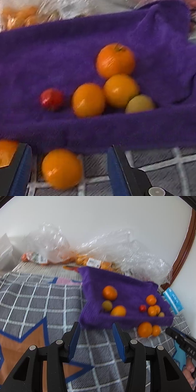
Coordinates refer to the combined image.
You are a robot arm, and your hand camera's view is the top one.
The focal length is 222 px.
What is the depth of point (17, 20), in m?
0.380
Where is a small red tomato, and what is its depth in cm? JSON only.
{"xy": [52, 99], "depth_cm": 22.5}
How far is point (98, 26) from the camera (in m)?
0.322
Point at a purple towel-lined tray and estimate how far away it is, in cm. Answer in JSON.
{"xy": [47, 50], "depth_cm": 32.6}
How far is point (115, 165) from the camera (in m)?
0.097
